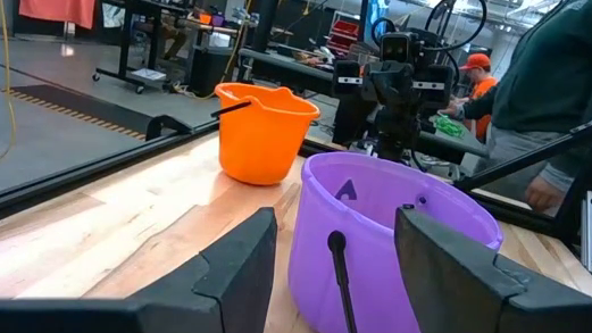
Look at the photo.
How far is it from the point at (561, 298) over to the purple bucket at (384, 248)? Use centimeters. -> Around 19.7 centimeters.
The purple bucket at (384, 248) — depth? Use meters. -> Around 0.250 meters.
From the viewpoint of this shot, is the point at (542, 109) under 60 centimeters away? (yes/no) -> No.
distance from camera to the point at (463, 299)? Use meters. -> Around 0.069 meters.
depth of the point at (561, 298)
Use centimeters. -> Around 5.7 centimeters.
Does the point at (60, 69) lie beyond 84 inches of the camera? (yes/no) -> Yes.
